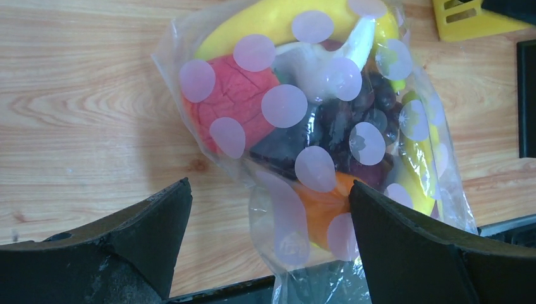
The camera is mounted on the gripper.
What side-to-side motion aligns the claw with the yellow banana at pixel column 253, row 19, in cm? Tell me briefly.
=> About 1.1 cm left.
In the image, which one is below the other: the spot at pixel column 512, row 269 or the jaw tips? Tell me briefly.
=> The spot at pixel column 512, row 269 appears below the jaw tips in the image.
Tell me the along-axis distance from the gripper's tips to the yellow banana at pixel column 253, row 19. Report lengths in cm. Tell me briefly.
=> Around 9.1 cm to go.
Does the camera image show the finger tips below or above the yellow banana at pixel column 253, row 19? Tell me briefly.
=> In the camera image, the finger tips are below the yellow banana at pixel column 253, row 19.
